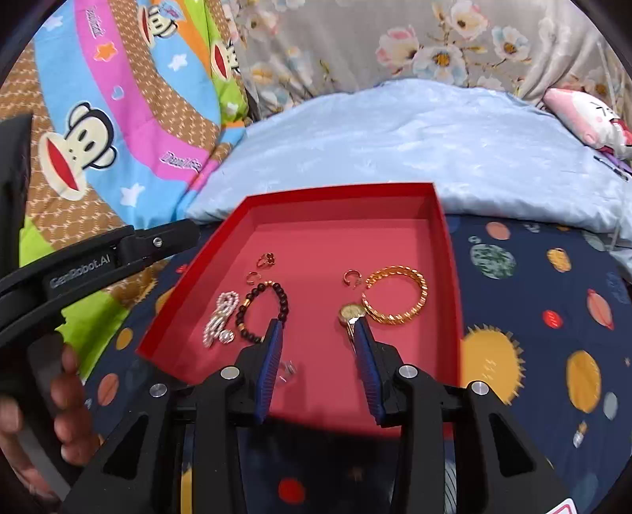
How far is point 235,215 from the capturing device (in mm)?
298

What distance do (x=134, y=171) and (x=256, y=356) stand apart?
1.758 feet

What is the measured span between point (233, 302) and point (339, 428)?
159 millimetres

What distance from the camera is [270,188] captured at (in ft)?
1.15

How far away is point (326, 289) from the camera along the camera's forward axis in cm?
23.1

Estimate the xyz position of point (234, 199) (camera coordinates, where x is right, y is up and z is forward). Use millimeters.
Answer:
(-125, 89, 358)

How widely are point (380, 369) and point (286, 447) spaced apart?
112 mm

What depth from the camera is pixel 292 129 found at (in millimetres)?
616

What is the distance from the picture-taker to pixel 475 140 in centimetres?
36.0

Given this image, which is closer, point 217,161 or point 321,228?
point 321,228

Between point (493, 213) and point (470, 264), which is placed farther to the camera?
point (493, 213)

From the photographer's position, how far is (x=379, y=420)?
6.2cm

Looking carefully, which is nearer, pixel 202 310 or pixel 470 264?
pixel 470 264

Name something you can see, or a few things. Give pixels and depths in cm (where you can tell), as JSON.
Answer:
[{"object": "pearl bracelet", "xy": [219, 316]}, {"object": "gold ring", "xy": [267, 259]}, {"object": "gold bangle", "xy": [395, 295]}, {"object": "small gold watch", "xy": [350, 312], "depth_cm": 19.6}, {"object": "red tray", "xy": [336, 193], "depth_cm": 28.3}, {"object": "dark bead bracelet", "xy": [262, 312]}]

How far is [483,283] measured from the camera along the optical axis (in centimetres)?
18.7

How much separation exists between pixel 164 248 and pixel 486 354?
0.23m

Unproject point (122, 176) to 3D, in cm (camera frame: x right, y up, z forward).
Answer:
(-40.4, 17.3, 37.5)

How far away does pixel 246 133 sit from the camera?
0.70 m
